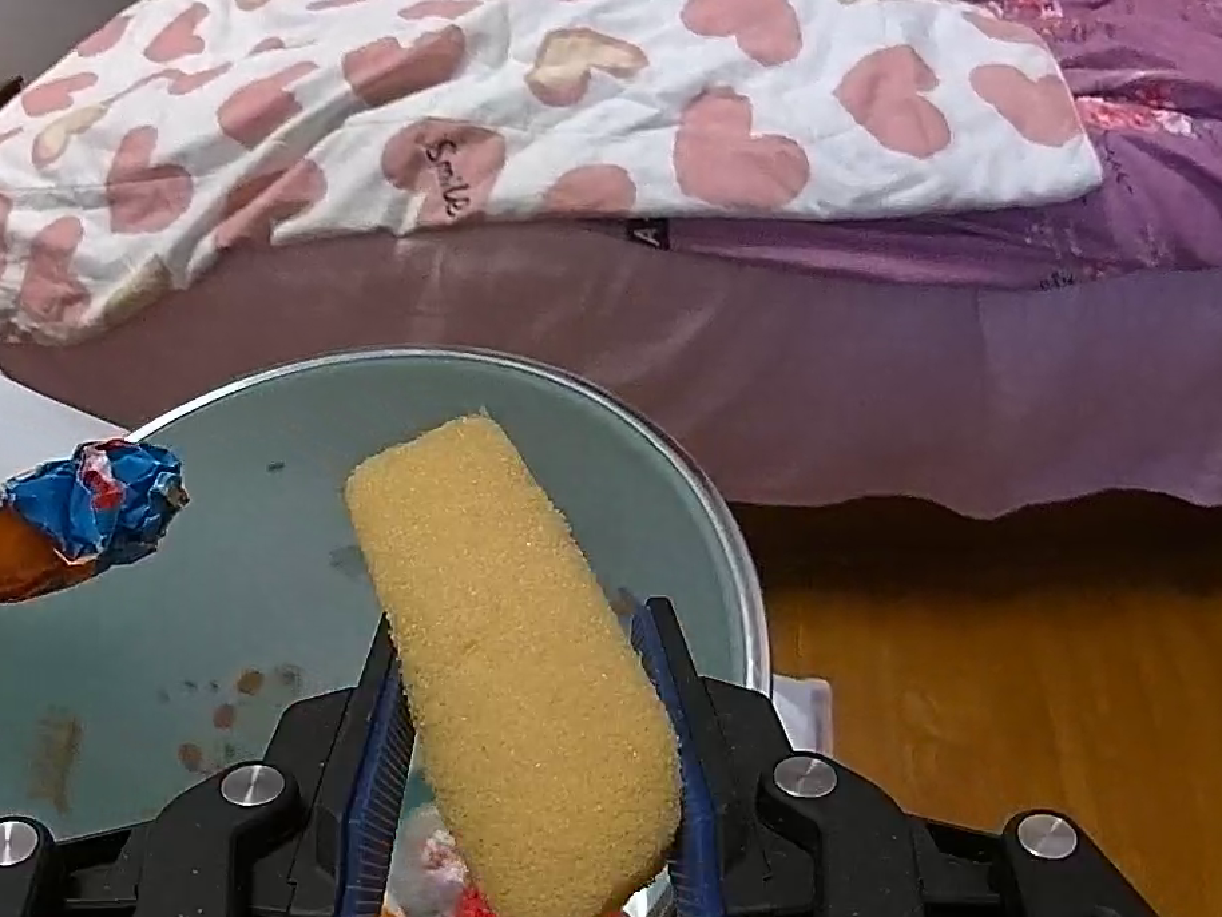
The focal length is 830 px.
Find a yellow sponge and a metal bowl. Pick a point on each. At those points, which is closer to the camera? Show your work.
Yellow sponge: pixel (514, 683), depth: about 9.6 cm
Metal bowl: pixel (659, 509), depth: about 21.2 cm
Compare the depths: 9.6 < 21.2
Closer to the camera: yellow sponge
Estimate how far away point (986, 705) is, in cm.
72.6
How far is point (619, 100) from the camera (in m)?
0.647
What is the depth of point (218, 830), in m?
0.071
